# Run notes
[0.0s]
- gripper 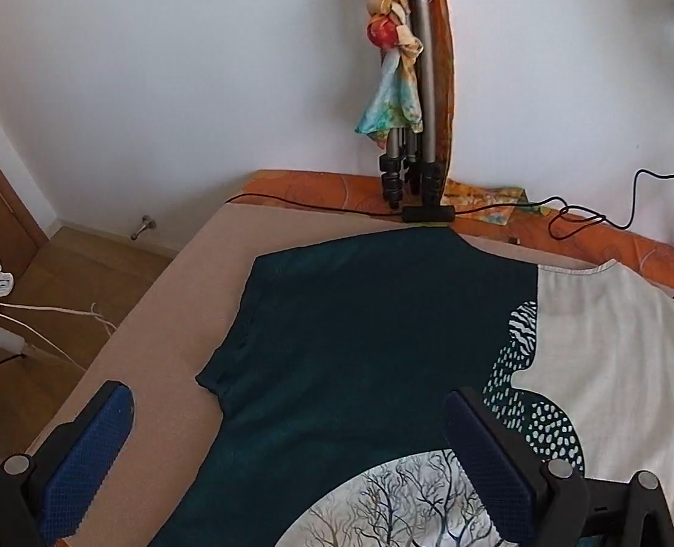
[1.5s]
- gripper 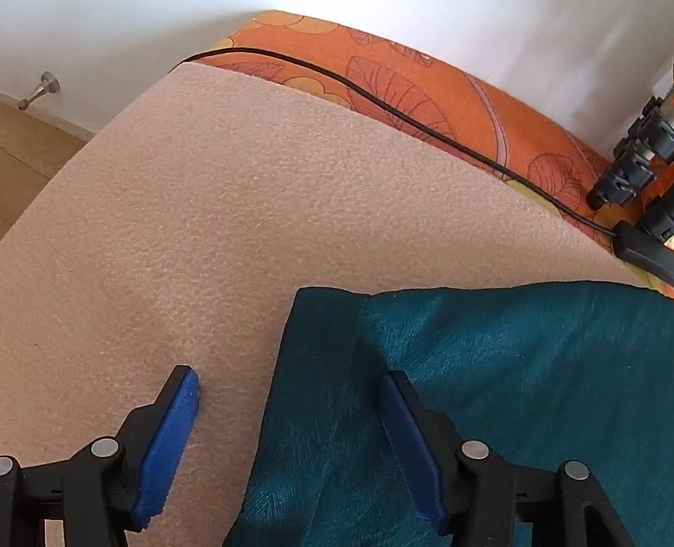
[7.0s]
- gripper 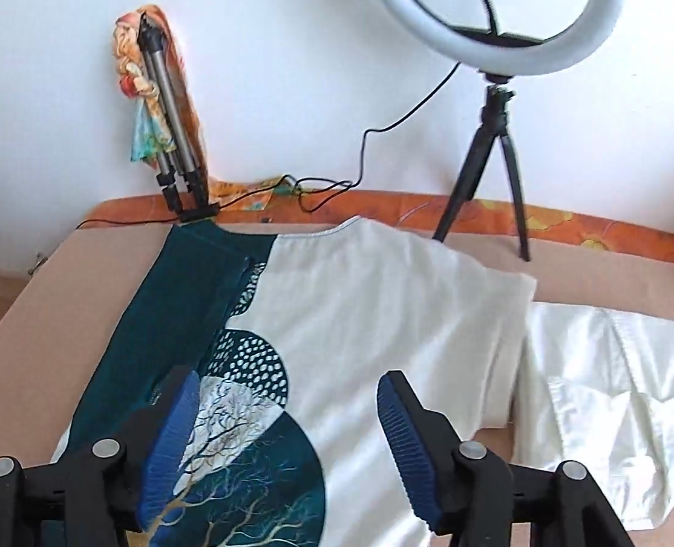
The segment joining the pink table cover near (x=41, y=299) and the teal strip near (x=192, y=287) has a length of 0.306 m.
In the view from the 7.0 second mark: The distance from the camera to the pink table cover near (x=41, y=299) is 0.472 m.
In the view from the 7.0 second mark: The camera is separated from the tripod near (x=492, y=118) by 0.354 m.
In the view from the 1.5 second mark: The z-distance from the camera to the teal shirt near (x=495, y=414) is 0.122 m.
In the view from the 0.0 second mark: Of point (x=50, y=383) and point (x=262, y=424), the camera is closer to point (x=262, y=424).
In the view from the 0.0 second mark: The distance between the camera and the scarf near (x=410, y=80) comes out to 0.349 m.
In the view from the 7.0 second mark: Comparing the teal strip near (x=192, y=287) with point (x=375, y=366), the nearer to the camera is point (x=375, y=366).
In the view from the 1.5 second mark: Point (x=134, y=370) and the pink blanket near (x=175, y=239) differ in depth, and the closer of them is point (x=134, y=370).
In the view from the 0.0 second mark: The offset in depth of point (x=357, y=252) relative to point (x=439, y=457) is 0.166 m.
